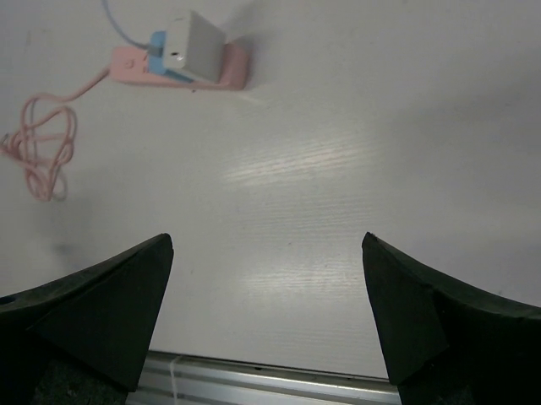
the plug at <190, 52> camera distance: 12.1 inches.
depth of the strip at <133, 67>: 16.3 inches.
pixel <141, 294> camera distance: 4.6 inches.
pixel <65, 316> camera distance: 3.0 inches.
